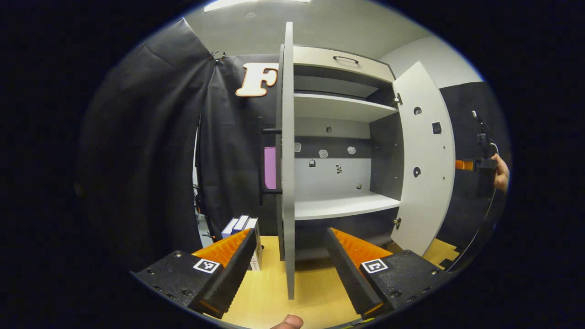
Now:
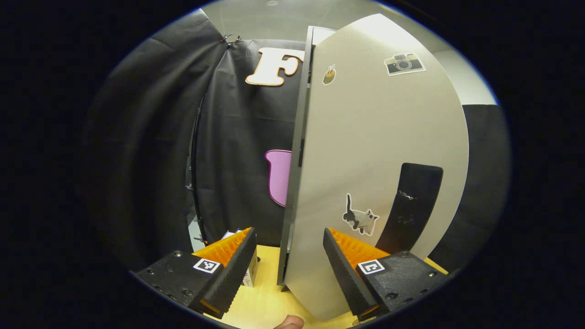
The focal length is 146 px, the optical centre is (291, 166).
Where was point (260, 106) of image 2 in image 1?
[250, 113]
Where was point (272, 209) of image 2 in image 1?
[269, 200]
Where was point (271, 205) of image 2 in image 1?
[268, 196]
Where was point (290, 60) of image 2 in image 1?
[270, 73]
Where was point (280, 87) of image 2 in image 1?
[264, 96]
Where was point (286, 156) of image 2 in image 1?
[274, 153]
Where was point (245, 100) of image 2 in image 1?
[237, 109]
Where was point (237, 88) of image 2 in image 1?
[229, 100]
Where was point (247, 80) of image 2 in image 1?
[236, 93]
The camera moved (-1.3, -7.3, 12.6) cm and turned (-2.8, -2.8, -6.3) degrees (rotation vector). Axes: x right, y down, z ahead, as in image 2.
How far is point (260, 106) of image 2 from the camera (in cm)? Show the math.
Match in image 1: (250, 113)
Lens distortion: too large to triangulate
Depth by eye ≈ 56.6 cm
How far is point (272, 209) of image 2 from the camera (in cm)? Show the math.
Match in image 1: (269, 200)
Lens distortion: too large to triangulate
Depth by eye ≈ 62.6 cm
